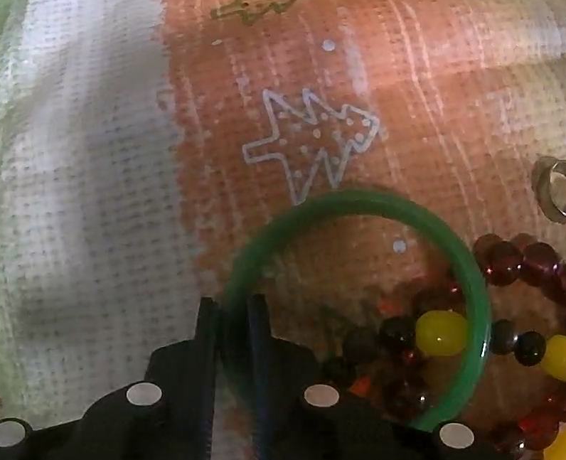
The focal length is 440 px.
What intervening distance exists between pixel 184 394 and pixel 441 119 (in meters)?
0.108

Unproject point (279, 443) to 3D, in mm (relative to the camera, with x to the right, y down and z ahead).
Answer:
(0, 36, 68)

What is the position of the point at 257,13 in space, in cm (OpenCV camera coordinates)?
(-0.8, -7.7, 14.2)

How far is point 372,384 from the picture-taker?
0.371 ft

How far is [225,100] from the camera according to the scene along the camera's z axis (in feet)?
0.437

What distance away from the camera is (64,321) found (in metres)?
0.120

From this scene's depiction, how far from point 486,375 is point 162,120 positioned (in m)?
0.128

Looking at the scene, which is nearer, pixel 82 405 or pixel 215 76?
pixel 82 405

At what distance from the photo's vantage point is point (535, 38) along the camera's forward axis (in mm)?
129

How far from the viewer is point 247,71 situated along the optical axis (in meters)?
0.135

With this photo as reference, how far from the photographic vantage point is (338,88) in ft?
0.435

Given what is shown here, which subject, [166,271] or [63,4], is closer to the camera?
[166,271]

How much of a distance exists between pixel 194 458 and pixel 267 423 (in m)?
0.014

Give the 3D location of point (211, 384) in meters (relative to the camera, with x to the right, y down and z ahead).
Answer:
(-0.014, 0.031, 0.083)

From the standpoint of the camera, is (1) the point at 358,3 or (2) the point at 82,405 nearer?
(2) the point at 82,405

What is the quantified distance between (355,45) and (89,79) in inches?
3.75

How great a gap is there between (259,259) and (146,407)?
0.059 m

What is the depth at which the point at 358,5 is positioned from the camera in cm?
13.6

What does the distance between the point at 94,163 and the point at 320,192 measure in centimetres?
7.3

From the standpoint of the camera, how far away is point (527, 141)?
12.5cm

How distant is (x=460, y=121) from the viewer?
12.8 cm
